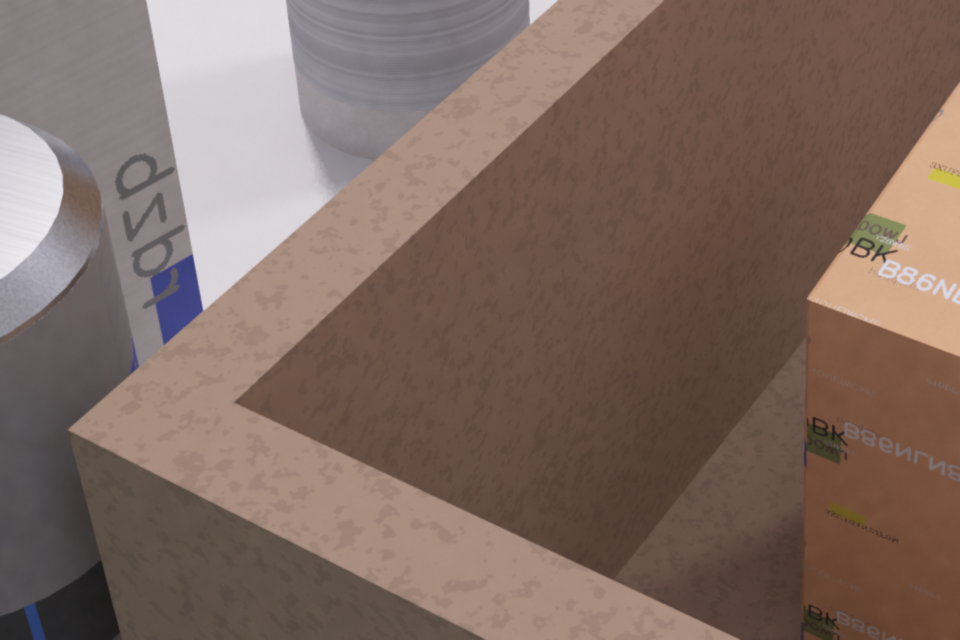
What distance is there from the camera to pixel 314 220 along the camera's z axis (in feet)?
0.826

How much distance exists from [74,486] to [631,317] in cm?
11.1

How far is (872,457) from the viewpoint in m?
0.290

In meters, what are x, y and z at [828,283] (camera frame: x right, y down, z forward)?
(0.050, -0.005, 0.275)

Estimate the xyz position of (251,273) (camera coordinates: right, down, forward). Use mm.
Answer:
(-29, -6, 244)

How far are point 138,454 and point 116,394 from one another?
11 millimetres

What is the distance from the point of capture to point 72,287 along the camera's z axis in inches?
9.03

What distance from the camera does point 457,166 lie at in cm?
25.9

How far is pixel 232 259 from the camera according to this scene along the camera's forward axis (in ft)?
1.431

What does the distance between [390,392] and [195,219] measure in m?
0.200

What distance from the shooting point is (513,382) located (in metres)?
0.290

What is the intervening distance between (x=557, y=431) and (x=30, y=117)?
11.3cm

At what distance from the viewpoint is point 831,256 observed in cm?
39.9

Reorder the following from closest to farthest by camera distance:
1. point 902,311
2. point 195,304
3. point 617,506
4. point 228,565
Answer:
point 228,565 → point 902,311 → point 617,506 → point 195,304

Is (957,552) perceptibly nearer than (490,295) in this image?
No

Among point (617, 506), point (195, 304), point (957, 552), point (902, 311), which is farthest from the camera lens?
point (195, 304)

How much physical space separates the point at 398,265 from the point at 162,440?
0.139 feet

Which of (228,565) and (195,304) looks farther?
(195,304)

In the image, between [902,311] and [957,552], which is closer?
[902,311]

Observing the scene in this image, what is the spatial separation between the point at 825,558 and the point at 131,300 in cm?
15.0

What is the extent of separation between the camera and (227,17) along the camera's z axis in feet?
1.680

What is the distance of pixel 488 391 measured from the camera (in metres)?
0.284

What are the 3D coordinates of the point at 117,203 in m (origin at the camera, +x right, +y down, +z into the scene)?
(-0.069, -0.022, 0.370)
